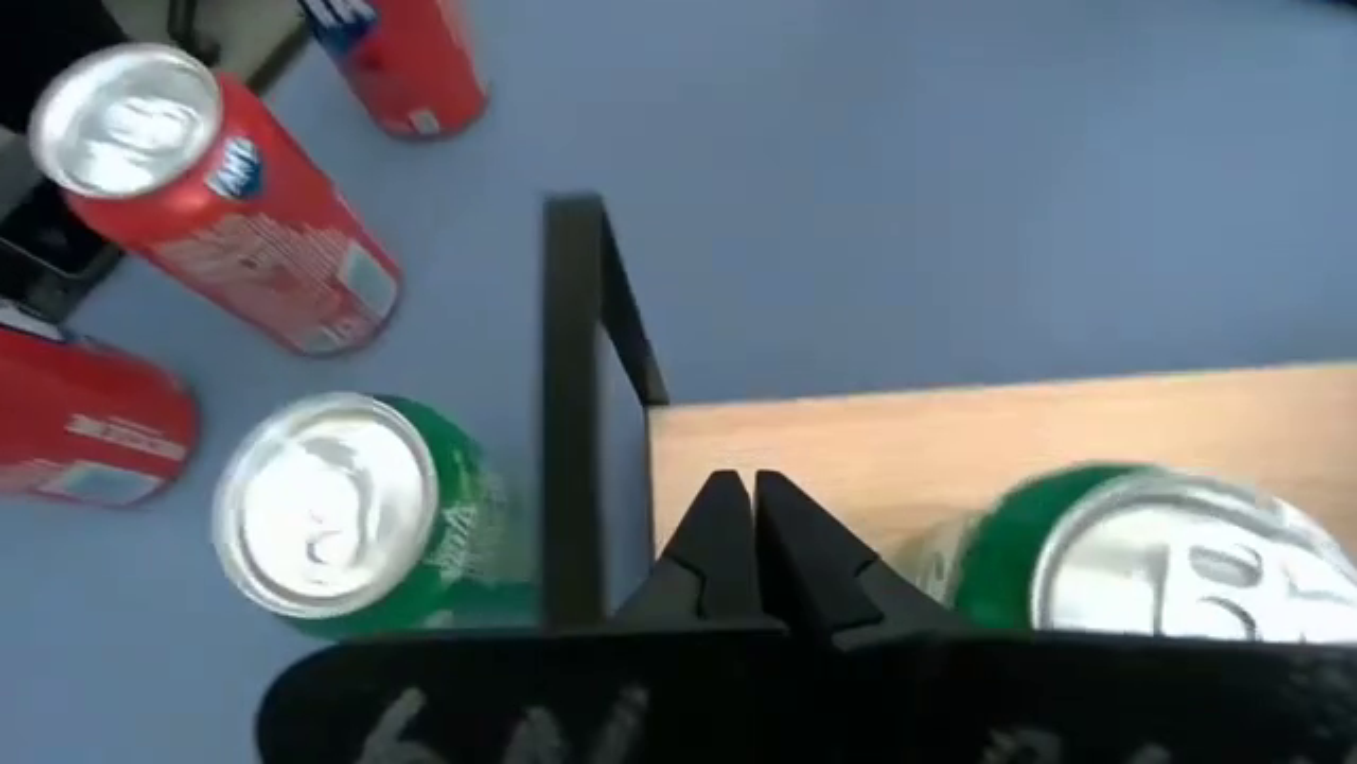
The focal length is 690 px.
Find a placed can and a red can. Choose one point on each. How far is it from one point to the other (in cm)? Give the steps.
Placed can: at (1118, 548), depth ≈ 11.9 cm
Red can: at (100, 421), depth ≈ 25.1 cm
Difference across the image ≈ 29.3 cm
Depth difference = 25.1 - 11.9 = 13.2 cm
Distance = √(difference across the image² + depth difference²) = √(29.3² + 13.2²) = 32.1 cm
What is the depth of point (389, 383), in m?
0.306
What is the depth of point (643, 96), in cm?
35.3
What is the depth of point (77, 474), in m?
0.251
